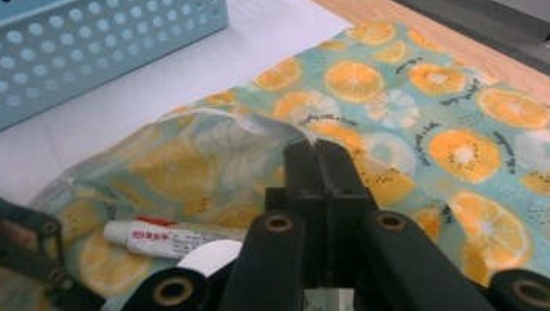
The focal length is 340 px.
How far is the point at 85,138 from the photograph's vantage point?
0.903 feet

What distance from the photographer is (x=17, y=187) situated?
0.824ft

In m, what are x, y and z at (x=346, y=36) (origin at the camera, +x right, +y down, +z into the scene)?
(0.071, -0.119, 0.332)

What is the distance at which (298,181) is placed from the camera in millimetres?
86

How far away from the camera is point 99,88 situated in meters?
0.307

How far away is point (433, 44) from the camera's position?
1.079ft

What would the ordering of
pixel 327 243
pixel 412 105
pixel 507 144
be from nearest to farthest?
pixel 327 243 < pixel 507 144 < pixel 412 105

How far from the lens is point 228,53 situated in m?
0.330

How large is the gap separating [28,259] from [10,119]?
0.175m

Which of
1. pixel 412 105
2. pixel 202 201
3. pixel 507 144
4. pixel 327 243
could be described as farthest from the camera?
pixel 412 105

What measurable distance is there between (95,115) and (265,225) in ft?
0.887

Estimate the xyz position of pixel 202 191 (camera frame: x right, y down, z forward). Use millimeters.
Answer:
(-42, 20, 195)

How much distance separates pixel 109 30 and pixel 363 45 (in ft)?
0.742

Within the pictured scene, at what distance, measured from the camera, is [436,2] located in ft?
4.837

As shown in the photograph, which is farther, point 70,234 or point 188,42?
point 188,42

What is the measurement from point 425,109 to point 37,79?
0.312 meters

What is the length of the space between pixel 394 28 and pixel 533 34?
1313mm

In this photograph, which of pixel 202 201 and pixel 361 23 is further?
pixel 361 23

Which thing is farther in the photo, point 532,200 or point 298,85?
point 298,85

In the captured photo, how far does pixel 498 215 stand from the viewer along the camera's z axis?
21.1 centimetres

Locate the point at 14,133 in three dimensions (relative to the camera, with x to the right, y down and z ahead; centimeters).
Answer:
(-21.5, -1.8, 28.2)

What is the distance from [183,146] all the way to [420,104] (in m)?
0.193

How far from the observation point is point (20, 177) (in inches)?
10.10
